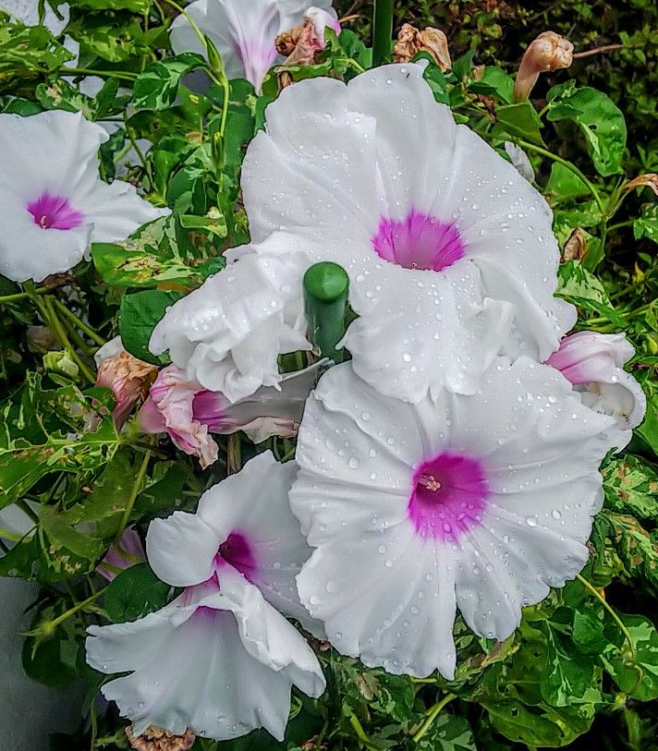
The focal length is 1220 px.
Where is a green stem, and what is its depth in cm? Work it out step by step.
Position in the image: (133, 496)
Edge pixels: (115, 544), (150, 451)
Size in the image = sqrt((150 - 115)^2 + (544 - 451)^2) = 99 px
Real size ≈ 3.1 cm
Depth = focal length * real size / size in the image = 1220 * 3.1 / 99 = 38.2 cm
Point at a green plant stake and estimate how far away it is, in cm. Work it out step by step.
Position in the image: (326, 307)
Edge pixels: (324, 261), (334, 361)
Size in the image = sqrt((334 - 324)^2 + (361 - 261)^2) = 100 px
Real size ≈ 2.5 cm
Depth = focal length * real size / size in the image = 1220 * 2.5 / 100 = 30.5 cm
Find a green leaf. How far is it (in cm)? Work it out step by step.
Position in the image: (164, 253)
Edge pixels: (97, 269), (225, 236)
Size in the image = sqrt((225 - 97)^2 + (269 - 236)^2) = 132 px
Real size ≈ 4.1 cm
Depth = focal length * real size / size in the image = 1220 * 4.1 / 132 = 37.9 cm
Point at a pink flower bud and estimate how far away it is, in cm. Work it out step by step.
Position in the image: (221, 413)
Edge pixels: (138, 418), (304, 402)
Size in the image = sqrt((304 - 138)^2 + (418 - 402)^2) = 167 px
Real size ≈ 4.8 cm
Depth = focal length * real size / size in the image = 1220 * 4.8 / 167 = 35.1 cm
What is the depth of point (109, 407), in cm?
37.3
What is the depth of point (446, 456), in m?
0.341
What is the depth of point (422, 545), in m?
0.330
